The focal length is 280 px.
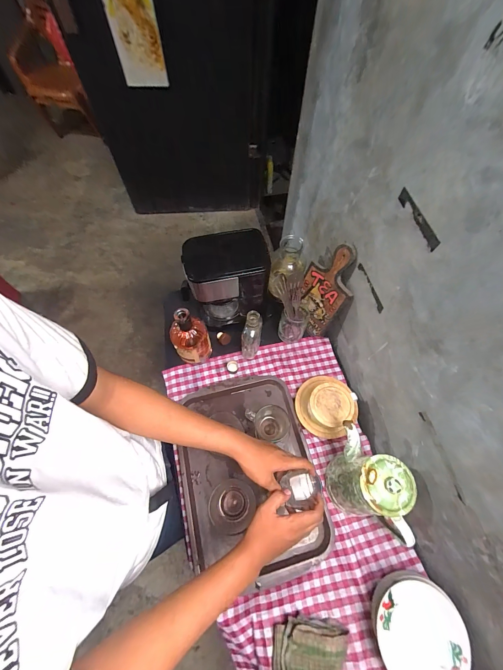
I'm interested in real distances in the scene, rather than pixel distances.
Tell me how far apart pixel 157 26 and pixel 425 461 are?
5.234ft

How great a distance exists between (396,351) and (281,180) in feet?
7.974

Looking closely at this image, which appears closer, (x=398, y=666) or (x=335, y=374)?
(x=398, y=666)

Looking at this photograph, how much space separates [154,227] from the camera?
204.8 cm

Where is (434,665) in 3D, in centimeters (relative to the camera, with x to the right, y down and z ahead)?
(30.4, 55.1, 45.8)

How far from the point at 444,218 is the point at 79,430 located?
21.07 inches

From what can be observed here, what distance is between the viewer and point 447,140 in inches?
14.59

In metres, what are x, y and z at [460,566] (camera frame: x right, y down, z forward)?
(0.369, 0.409, 0.485)

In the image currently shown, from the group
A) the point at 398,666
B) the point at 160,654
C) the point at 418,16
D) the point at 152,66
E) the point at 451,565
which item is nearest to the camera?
the point at 160,654

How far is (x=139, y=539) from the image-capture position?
15.10 inches

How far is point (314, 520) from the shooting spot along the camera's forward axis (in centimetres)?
45.5

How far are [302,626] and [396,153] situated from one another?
857 mm

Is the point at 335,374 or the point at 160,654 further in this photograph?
the point at 335,374

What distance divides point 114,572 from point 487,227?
0.603 metres

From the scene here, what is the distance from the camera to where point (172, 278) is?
1794 mm

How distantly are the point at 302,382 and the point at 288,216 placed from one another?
69.0 cm

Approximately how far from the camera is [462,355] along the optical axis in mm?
400

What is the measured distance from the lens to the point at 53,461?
0.254 m

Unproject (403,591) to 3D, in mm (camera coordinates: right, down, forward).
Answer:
(276, 464, 497)

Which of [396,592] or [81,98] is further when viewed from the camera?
[81,98]

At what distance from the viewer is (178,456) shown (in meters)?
0.677

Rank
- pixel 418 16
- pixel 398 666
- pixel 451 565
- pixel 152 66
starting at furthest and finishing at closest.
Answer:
pixel 152 66 → pixel 451 565 → pixel 398 666 → pixel 418 16

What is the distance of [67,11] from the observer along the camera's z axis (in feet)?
3.442
